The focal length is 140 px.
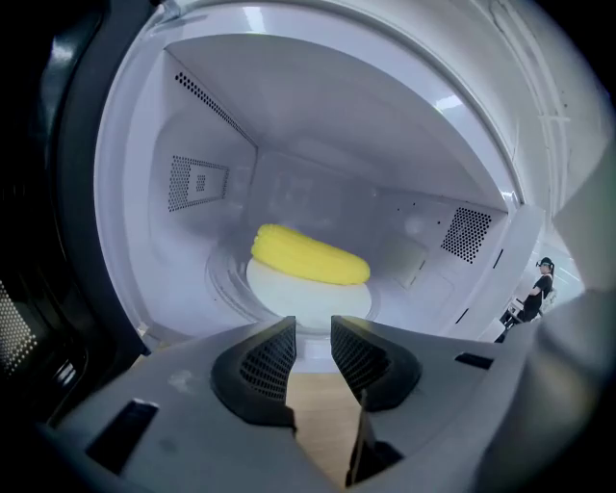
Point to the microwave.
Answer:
(318,116)

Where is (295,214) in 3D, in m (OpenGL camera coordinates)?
(-0.029, 0.062, -0.288)

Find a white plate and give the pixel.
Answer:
(305, 298)

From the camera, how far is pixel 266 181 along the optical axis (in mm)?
256

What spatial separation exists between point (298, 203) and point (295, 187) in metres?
0.033

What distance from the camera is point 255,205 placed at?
0.266 m

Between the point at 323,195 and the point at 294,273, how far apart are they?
19.8 centimetres

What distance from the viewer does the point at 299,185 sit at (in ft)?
0.888

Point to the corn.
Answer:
(310,255)

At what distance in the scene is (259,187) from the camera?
0.257 metres

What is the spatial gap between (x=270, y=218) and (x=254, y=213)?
3.4cm

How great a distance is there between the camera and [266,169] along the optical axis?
248mm

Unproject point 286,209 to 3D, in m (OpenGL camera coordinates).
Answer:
(-0.048, 0.071, -0.282)

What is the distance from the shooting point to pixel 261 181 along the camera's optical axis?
0.833ft

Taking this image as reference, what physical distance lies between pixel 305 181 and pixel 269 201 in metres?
0.081

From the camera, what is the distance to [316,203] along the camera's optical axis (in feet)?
0.943

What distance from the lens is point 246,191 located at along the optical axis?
248mm
